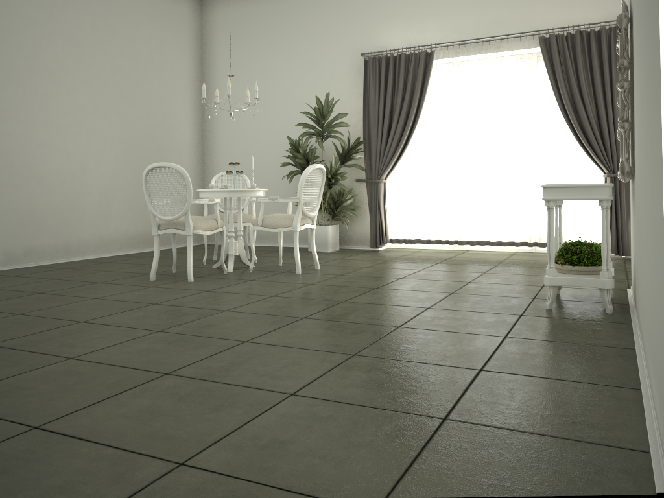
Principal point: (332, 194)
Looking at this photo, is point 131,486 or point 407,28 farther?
point 407,28

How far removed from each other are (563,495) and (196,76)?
8495 millimetres

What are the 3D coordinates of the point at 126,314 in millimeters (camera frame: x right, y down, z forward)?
(-1321, 772, 3685)

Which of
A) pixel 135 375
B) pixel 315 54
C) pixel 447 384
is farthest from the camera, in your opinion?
pixel 315 54

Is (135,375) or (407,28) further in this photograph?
(407,28)

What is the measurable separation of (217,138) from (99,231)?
8.13 ft

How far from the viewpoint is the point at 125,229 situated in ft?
25.2

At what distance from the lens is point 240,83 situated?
8.83 m

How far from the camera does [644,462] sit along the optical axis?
1.59m

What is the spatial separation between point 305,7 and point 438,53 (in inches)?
85.8

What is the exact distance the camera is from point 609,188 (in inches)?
138

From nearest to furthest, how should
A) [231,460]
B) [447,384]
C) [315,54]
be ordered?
[231,460] → [447,384] → [315,54]

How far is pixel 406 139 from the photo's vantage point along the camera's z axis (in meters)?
7.43

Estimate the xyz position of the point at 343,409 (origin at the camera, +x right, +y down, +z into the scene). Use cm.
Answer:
(4, 75, 201)

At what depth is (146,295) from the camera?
14.5 feet

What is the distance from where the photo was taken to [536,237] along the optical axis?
272 inches

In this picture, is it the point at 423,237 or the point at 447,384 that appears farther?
the point at 423,237

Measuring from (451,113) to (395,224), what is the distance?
1627 mm

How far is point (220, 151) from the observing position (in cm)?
900

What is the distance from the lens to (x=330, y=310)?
12.2ft

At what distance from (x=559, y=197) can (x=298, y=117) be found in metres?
5.25

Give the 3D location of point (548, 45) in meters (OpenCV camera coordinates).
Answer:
(2.54, -1.76, 6.71)

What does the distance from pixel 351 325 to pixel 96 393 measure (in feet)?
4.92
